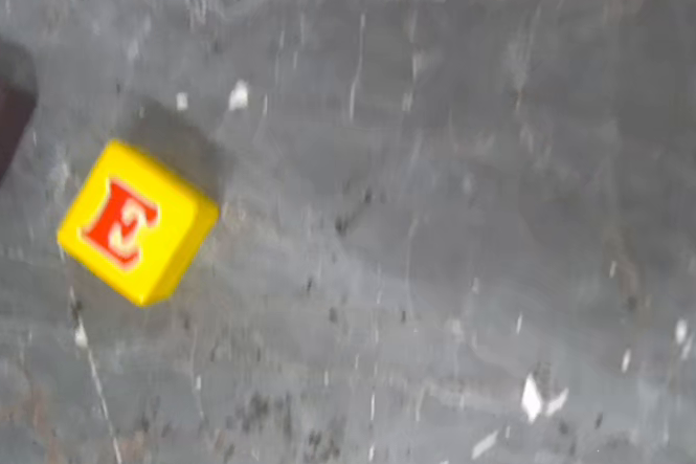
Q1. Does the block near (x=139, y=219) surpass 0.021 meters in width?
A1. yes

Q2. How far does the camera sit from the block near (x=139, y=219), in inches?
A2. In this image, the depth of the block near (x=139, y=219) is roughly 7.0 inches.

